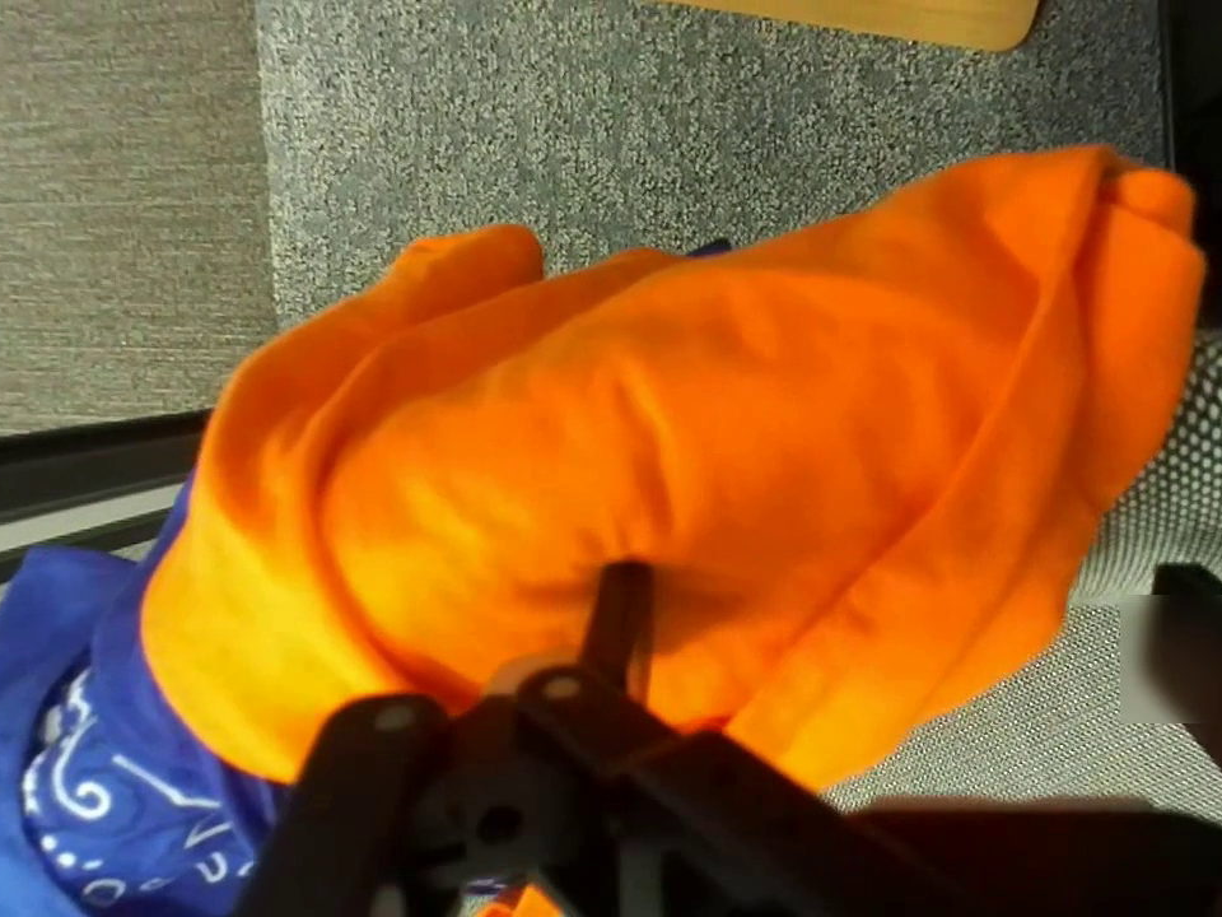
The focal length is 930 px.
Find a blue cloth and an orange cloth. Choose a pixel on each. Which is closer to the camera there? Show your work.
Blue cloth: pixel (79, 819), depth ≈ 17.3 cm
Orange cloth: pixel (838, 415), depth ≈ 13.8 cm
Compare the depths: 13.8 < 17.3
Closer: orange cloth
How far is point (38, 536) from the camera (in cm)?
73.4
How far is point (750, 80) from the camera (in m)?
0.929
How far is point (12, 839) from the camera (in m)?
0.178
